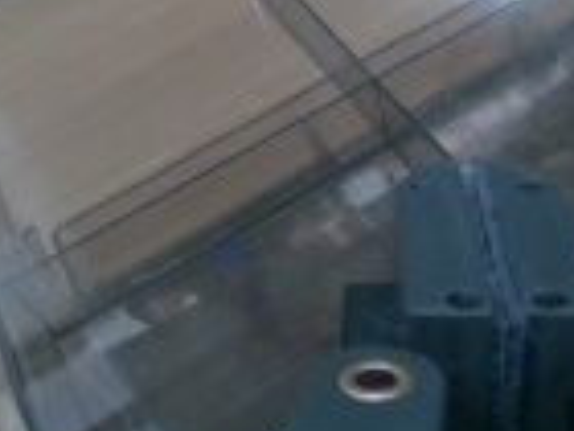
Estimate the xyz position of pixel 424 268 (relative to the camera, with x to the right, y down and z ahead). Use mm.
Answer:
(14, 5, 87)

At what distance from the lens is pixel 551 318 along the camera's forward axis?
7.8 cm

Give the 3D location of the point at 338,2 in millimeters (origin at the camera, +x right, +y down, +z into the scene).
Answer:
(13, -54, 223)

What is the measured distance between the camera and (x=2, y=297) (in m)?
0.135

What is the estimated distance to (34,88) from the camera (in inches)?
7.87

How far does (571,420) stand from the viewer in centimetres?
7.9

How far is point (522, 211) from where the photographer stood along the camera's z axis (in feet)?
0.311

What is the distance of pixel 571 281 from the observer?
0.082m

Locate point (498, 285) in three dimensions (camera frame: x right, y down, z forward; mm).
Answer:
(20, 7, 84)

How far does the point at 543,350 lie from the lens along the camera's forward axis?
0.078 m

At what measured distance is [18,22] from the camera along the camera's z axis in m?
0.189

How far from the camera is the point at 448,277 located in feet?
0.278
